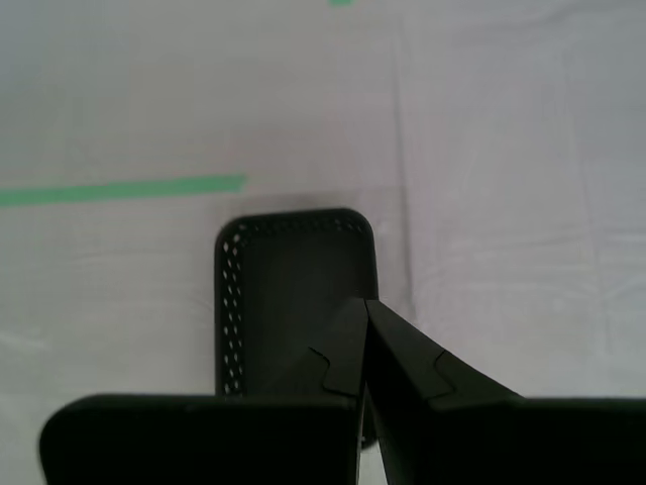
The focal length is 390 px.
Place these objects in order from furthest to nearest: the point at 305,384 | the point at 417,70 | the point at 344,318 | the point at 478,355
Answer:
the point at 417,70 > the point at 478,355 > the point at 344,318 > the point at 305,384

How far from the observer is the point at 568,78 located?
386 mm

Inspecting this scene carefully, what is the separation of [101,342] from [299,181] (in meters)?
0.257

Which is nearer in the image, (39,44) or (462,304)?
(462,304)

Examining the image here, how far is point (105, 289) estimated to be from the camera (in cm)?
40.0

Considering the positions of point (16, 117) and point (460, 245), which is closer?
point (460, 245)

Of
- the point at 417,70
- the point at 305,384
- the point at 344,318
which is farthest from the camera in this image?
the point at 417,70

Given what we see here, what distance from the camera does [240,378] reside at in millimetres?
358

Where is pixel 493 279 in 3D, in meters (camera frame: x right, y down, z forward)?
(0.151, 0.032, 0.363)

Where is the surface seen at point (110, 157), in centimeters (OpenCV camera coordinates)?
(-23.9, -9.5, 42.3)

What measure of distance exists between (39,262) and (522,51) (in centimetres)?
54.9

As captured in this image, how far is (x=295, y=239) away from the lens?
385mm

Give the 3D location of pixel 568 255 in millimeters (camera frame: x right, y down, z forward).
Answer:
(221, 10, 360)

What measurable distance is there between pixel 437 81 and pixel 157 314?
368mm

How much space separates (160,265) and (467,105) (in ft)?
1.147

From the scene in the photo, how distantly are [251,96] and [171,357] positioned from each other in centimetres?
28.0

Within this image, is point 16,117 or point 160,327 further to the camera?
point 16,117

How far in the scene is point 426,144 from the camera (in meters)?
0.390

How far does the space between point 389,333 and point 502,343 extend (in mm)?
315

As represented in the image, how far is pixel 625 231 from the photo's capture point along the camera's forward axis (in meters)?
0.358

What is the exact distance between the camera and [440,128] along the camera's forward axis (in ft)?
1.282

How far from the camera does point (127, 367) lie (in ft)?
1.262

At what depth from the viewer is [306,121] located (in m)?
0.406
